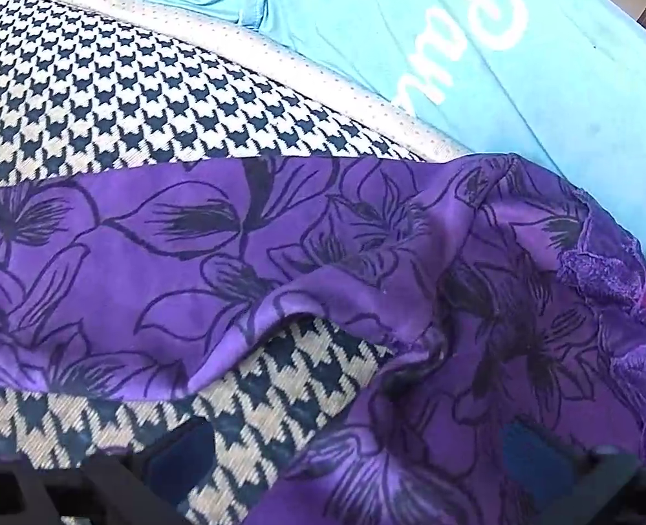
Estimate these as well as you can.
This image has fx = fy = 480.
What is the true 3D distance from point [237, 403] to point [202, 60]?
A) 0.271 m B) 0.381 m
A) 0.271 m

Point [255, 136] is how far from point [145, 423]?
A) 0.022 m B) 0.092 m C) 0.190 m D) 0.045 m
C) 0.190 m

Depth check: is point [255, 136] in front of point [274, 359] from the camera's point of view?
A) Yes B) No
B) No

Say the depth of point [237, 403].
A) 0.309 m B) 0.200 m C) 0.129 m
B) 0.200 m

